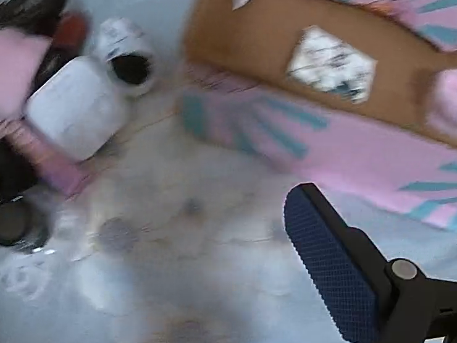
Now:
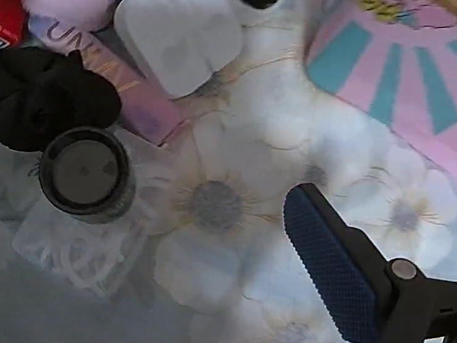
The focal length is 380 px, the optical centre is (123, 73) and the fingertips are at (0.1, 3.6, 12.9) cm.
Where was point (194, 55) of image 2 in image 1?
[88, 128]
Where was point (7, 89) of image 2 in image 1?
out of view
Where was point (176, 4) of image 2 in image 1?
[68, 93]
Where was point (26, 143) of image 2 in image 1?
out of view
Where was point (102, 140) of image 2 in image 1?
[18, 199]
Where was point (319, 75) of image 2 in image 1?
[192, 128]
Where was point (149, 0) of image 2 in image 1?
[48, 93]
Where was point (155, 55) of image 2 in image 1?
[58, 134]
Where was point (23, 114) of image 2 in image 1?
out of view
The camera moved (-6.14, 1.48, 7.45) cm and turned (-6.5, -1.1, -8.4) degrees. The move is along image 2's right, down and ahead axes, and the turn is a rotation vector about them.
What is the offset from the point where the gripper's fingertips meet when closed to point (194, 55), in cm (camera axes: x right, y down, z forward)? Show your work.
Same point in image 1: (88, 128)
Lens distortion: small
With the camera's turn undone = (88, 128) rotated by (6.5, 1.1, 8.4) degrees = (91, 80)
Parallax in x = 91 - 194 = -103 px
Pixels from centre = 91 - 123 = -32 px
Depth = (focal length * move right - pixels from centre * move ahead) / parallax = (380 * (-6.14) - (-32) * 7.45) / (-103) = (-2333.2 - (-238.4)) / (-103) = -2094.8 / (-103) = 20.3 cm
Right of the camera = (x - centre x) * depth / focal length = (194 - 123) * 20.3 / 380 = 3.8 cm
Down from the camera = (y - centre y) * depth / focal length = (55 - 73) * 20.3 / 380 = -1.0 cm
From the fingertips = (right, down, depth) - fingertips = (3.8, -1.0, 20.3) - (0.1, 3.6, 12.9) = (3.7, -4.6, 7.4) cm
Between the fingers? no
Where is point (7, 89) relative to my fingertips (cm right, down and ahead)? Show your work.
Same point in image 1: out of view, so can't triangulate
Estimated depth ~ 19.2 cm
Right of the camera ~ -6.1 cm
Down from the camera ~ 0.8 cm
From the fingertips = (right, down, depth) - fingertips = (-6.1, 0.8, 19.2) - (0.1, 3.6, 12.9) = (-6.2, -2.8, 6.3) cm
Between the fingers? no
